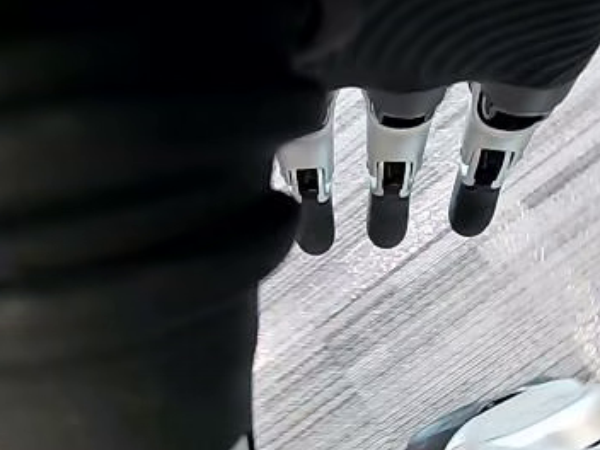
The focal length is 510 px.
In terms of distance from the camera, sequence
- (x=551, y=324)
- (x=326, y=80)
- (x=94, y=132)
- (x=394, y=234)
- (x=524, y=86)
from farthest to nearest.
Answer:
(x=551, y=324)
(x=394, y=234)
(x=524, y=86)
(x=326, y=80)
(x=94, y=132)

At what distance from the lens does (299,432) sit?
1.851ft

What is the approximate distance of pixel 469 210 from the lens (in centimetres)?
18.0

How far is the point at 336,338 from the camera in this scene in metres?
0.580

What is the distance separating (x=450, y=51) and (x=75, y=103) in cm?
6.3

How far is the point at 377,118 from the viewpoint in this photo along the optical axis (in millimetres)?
157

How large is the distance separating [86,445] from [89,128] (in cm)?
3.1

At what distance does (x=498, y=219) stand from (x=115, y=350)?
1.846ft

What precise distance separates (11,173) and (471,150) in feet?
0.441

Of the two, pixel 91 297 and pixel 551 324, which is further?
pixel 551 324

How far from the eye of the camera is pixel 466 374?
0.524m

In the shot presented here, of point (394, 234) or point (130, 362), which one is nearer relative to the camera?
point (130, 362)

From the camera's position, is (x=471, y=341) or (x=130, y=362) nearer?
(x=130, y=362)

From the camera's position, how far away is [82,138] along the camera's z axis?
4.5cm

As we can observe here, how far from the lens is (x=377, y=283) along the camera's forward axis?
0.583 m

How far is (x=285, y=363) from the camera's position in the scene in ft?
1.942

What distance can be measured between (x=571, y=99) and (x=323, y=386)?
425 mm

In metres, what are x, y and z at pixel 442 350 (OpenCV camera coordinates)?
(0.154, 0.136, 0.539)

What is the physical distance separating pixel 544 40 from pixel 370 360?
507 millimetres

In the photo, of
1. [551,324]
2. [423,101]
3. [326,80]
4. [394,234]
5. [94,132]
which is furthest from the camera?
[551,324]

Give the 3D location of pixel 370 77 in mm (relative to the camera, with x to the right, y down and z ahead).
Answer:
(12, -25, 90)

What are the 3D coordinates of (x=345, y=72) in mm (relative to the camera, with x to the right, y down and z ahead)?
(7, -24, 85)

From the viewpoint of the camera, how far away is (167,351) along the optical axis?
0.053 meters
